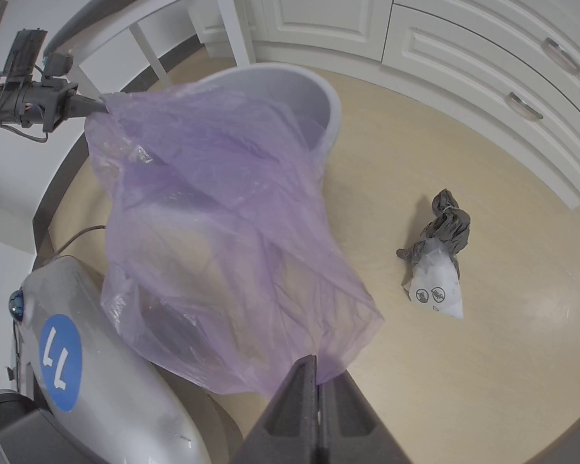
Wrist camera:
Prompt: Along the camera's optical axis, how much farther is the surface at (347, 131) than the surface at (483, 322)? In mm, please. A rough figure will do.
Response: Around 209 mm.

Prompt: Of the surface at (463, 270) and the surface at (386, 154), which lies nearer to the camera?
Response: The surface at (463, 270).

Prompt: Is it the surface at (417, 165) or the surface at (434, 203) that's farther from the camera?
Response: The surface at (417, 165).

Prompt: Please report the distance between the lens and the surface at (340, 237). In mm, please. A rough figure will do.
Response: Around 370 mm.

